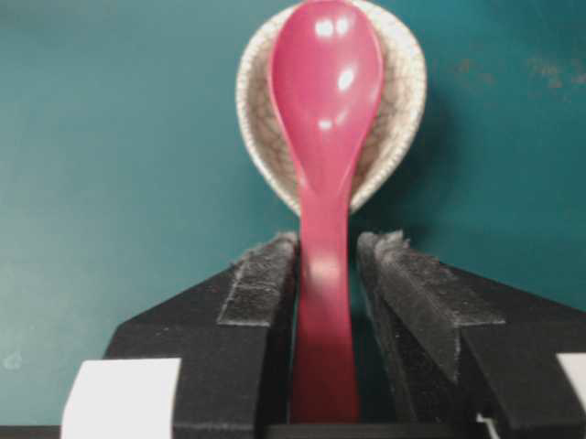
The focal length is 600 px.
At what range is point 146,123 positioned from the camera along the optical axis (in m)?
0.227

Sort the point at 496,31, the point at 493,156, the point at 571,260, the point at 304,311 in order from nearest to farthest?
the point at 304,311 → the point at 571,260 → the point at 493,156 → the point at 496,31

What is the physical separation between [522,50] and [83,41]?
0.179 metres

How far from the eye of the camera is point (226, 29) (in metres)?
0.249

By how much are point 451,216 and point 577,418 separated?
0.133 m

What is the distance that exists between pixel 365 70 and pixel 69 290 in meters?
0.122

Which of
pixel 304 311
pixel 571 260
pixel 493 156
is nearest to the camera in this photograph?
pixel 304 311

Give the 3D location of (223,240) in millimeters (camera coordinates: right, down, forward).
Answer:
(-22, 4, 201)

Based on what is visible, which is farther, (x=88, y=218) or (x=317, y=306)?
(x=88, y=218)

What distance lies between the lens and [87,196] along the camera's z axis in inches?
8.36

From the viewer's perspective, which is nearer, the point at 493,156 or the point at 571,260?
the point at 571,260

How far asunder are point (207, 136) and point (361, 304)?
8.6 cm

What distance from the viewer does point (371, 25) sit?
0.200m

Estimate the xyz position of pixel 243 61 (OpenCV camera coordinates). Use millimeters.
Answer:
(-16, -57, 202)

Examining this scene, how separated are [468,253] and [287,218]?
0.061 metres

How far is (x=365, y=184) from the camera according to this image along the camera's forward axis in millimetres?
184

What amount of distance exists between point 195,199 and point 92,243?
3.8 centimetres

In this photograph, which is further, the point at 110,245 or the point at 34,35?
the point at 34,35

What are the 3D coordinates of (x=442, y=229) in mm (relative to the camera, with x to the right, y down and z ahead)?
(51, 0, 198)

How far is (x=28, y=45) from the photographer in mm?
251

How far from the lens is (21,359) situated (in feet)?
0.604

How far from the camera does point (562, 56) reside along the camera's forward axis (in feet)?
0.756

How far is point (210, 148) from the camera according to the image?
220 mm
